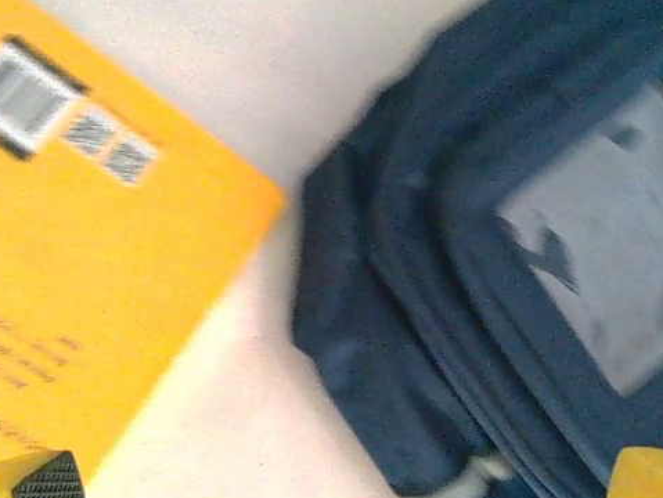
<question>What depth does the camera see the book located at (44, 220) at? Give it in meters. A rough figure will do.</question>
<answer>Roughly 0.21m.</answer>
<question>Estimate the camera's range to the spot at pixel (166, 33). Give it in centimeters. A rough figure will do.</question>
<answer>Roughly 24cm.</answer>
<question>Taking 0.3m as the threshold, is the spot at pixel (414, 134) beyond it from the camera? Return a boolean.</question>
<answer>False</answer>
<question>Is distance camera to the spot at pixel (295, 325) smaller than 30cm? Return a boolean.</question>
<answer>True</answer>
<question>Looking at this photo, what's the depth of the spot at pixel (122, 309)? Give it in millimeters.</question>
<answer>Roughly 213mm.</answer>
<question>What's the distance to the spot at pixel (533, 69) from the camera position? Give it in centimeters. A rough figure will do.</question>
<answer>Roughly 18cm.</answer>
